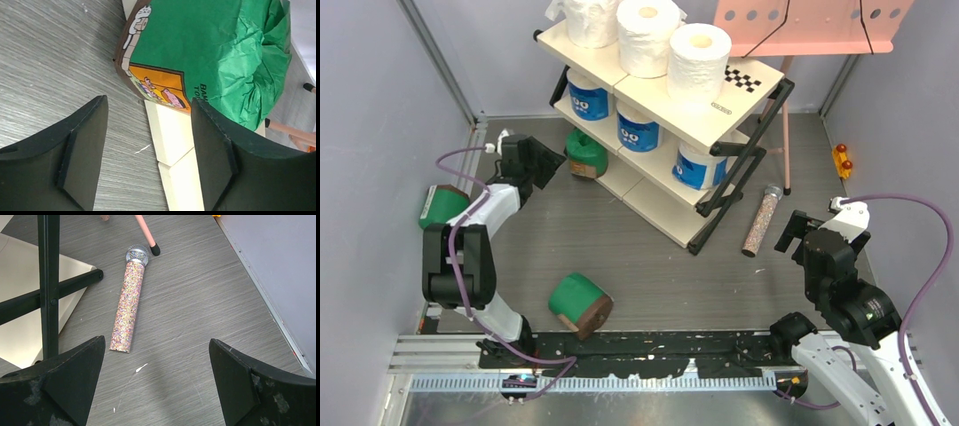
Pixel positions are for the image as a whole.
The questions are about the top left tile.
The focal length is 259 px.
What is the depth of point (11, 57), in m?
0.204
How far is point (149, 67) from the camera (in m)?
0.196
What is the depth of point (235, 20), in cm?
16.0
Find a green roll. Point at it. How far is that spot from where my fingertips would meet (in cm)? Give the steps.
Where the fingertips would meet: at (147, 103), depth ≈ 14.9 cm
Green roll: at (204, 41), depth ≈ 16.8 cm
Ahead = object depth - fingertip depth = 16.8 - 14.9 = 1.9 cm
Right of the fingertips ≈ 3.6 cm
Down from the fingertips ≈ -3.8 cm
Total distance = sqrt(ahead^2 + right^2 + down^2) = sqrt(1.9^2 + 3.6^2 + (-3.8)^2) = 5.6 cm
